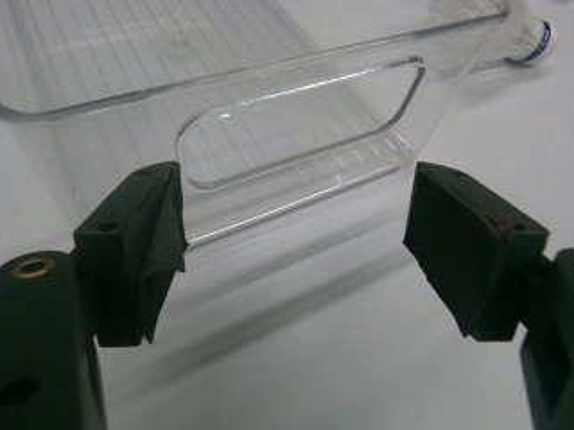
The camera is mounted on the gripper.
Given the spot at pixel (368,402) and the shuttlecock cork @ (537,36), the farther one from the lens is the shuttlecock cork @ (537,36).
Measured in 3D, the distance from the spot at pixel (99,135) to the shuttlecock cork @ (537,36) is 0.263 metres.
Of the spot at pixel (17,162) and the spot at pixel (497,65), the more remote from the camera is the spot at pixel (497,65).
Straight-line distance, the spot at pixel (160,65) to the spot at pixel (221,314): 0.144 metres.
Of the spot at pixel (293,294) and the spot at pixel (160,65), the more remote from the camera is the spot at pixel (160,65).
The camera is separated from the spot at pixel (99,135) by 0.095 metres.
